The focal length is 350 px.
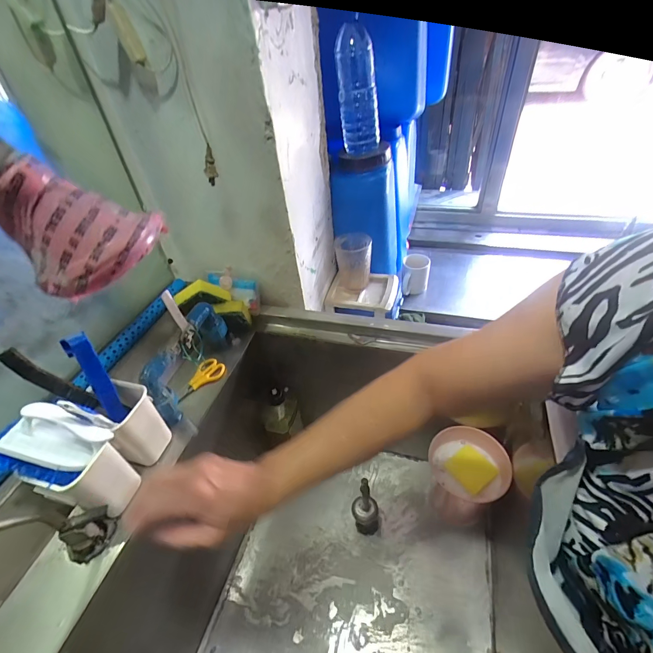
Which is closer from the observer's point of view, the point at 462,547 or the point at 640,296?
the point at 640,296

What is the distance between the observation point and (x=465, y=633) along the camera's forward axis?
0.645 metres

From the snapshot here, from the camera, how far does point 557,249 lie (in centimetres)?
140.6

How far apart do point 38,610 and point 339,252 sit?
741 mm

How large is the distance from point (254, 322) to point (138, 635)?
2.101 feet

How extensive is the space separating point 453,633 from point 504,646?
0.088 meters

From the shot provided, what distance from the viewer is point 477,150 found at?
5.867 ft

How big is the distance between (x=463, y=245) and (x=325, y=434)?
1.244 metres

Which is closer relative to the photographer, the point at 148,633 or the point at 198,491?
the point at 198,491

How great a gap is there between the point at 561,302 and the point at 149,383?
49.8 centimetres

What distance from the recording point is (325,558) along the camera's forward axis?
2.448ft

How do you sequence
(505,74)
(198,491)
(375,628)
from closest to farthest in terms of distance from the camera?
(198,491) → (375,628) → (505,74)

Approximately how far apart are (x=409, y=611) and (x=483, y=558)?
18.8cm

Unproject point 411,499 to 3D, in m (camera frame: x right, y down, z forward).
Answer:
(0.202, 0.410, 0.818)

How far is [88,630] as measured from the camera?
654mm

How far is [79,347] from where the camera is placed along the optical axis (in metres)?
0.408

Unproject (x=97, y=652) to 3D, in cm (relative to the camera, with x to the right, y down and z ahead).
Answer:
(-42.4, 60.4, 64.0)

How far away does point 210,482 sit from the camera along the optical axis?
0.324 m

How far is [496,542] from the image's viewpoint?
740 mm

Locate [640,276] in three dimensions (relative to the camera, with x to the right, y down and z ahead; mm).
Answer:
(187, -30, 206)

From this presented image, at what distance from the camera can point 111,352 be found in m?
0.562

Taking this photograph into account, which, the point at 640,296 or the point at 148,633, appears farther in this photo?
the point at 148,633

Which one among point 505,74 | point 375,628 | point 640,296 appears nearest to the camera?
point 640,296
